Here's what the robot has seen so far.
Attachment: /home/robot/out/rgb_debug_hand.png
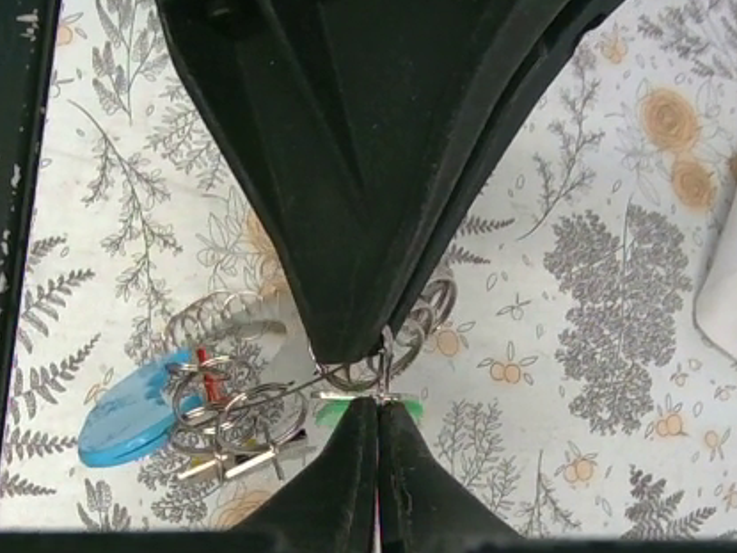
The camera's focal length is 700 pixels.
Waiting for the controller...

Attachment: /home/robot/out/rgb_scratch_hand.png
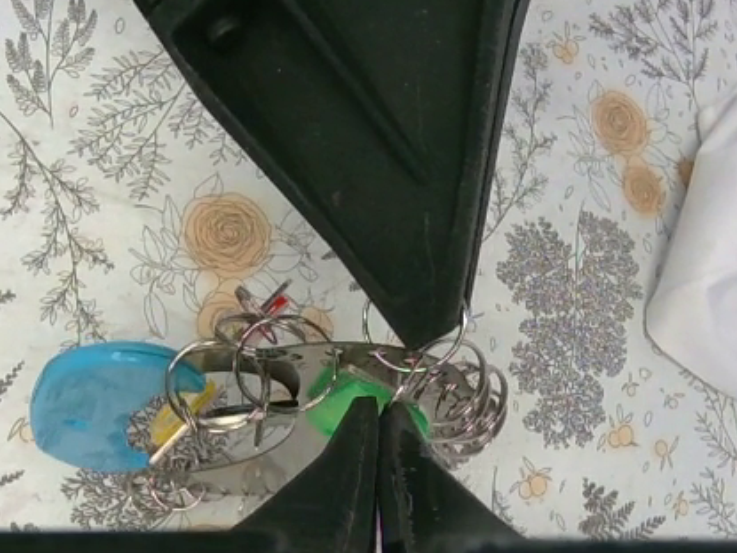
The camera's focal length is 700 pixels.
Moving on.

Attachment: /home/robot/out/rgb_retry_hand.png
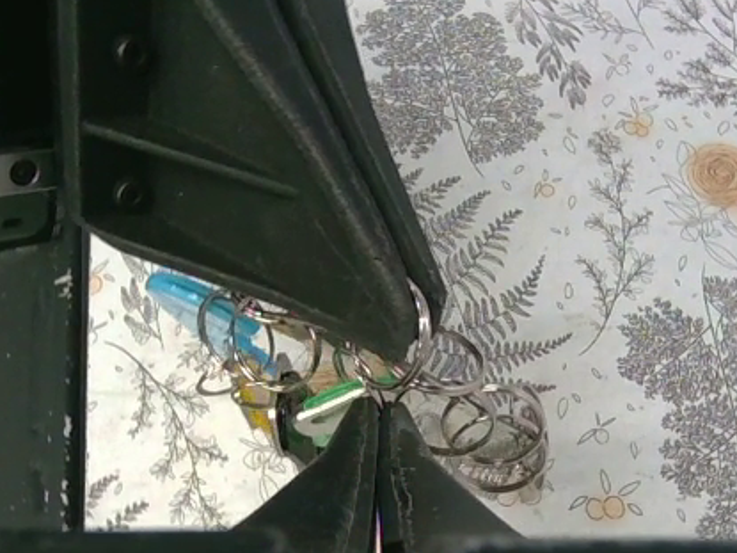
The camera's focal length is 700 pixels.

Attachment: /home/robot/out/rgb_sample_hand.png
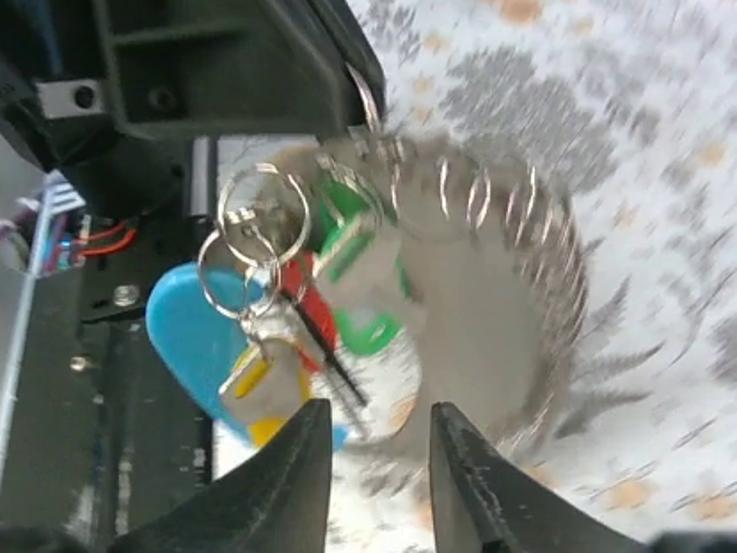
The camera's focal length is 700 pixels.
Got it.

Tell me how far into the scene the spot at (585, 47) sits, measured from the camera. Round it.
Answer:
I'd estimate 47 centimeters.
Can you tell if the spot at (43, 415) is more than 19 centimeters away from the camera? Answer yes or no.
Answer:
Yes.
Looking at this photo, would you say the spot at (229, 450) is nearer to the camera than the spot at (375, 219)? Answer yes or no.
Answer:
No.
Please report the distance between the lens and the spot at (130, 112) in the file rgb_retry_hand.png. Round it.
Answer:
It's roughly 15 centimeters from the lens.
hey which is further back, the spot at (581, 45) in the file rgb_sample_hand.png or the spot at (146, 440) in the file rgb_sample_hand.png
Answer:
the spot at (581, 45) in the file rgb_sample_hand.png
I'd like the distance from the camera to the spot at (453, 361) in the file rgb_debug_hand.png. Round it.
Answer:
Roughly 34 centimeters.
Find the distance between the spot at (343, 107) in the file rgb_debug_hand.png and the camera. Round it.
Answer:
Its depth is about 13 centimeters.
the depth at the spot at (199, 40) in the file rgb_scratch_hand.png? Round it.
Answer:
Approximately 13 centimeters.
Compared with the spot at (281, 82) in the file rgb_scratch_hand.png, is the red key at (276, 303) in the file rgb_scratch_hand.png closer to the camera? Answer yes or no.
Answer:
No.
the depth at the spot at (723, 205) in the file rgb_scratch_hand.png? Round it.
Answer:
Roughly 36 centimeters from the viewpoint.
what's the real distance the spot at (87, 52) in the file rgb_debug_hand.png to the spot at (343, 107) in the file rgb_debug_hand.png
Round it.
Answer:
Best guess: 26 centimeters.
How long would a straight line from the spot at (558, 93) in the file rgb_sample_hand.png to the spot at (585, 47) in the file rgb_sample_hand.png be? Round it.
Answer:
Straight line: 5 centimeters.
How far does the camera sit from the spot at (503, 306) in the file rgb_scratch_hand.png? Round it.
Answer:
Roughly 35 centimeters from the viewpoint.
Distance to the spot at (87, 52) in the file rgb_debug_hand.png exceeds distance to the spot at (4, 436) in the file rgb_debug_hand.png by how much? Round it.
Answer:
5 centimeters.
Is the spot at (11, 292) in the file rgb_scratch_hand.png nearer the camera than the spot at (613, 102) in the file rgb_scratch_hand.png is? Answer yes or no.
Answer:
Yes.
